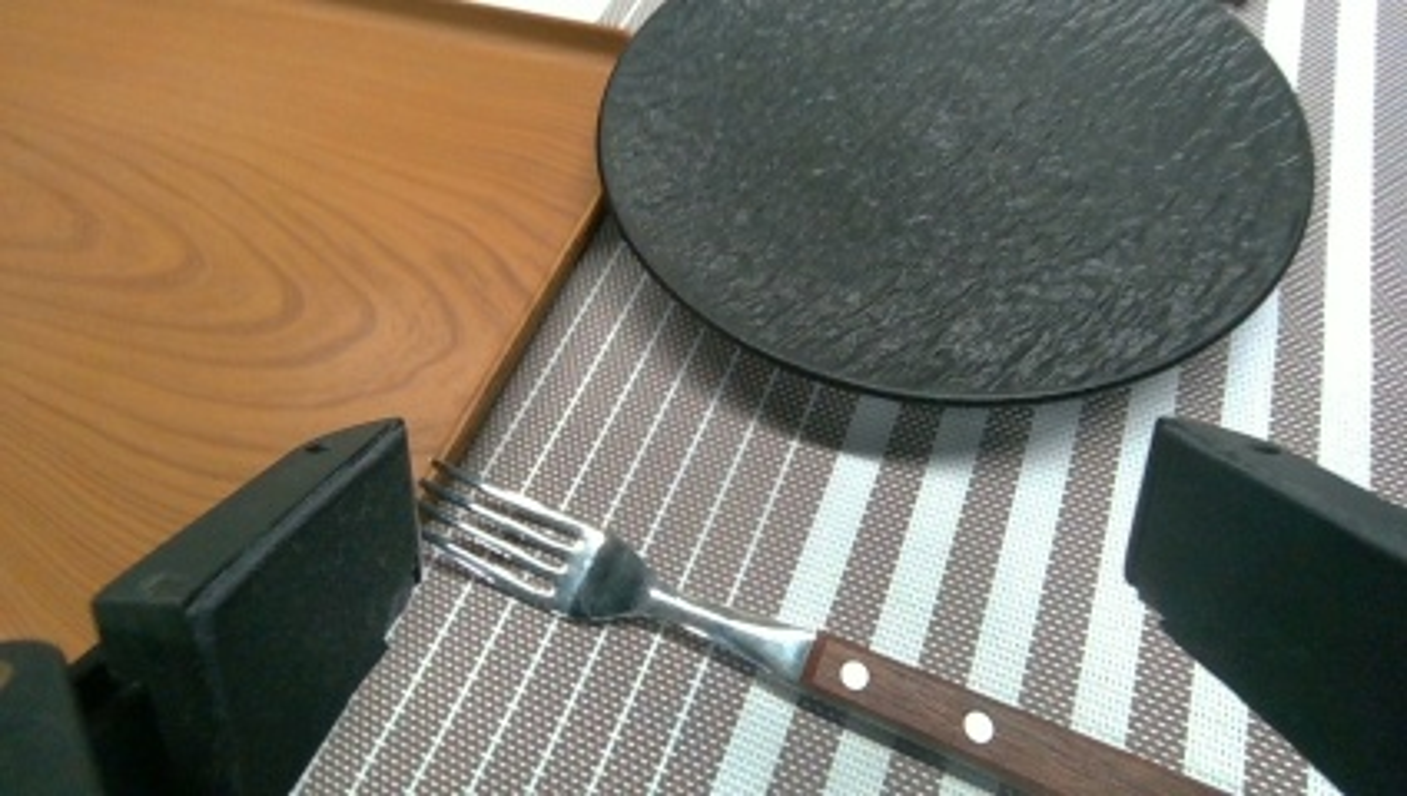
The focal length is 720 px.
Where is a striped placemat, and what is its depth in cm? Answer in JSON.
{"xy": [917, 525], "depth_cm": 18.3}
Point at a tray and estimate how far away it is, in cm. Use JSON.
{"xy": [300, 190], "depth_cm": 25.5}
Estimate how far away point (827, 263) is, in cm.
20.5
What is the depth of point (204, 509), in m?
0.20
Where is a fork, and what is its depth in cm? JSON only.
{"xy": [549, 558], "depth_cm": 18.6}
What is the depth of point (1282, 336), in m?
0.20
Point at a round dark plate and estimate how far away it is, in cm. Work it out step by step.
Pixel: (963, 194)
Opposite edges: (612, 202), (1309, 202)
Size in the image = 1309 − 612 = 697 px
Physical size ≈ 19.3 cm
Depth = focal length × physical size / size in the image = 720 × 19.3 / 697 = 19.9 cm
